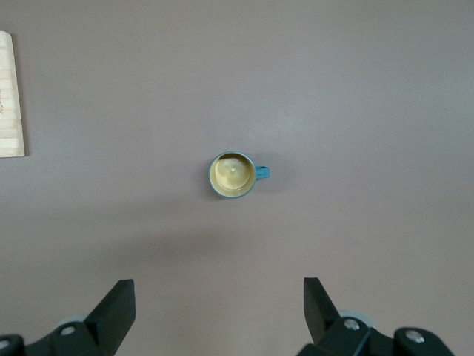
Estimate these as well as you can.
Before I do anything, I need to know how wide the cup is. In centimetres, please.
9.0 centimeters
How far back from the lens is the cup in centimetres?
Roughly 58.2 centimeters.
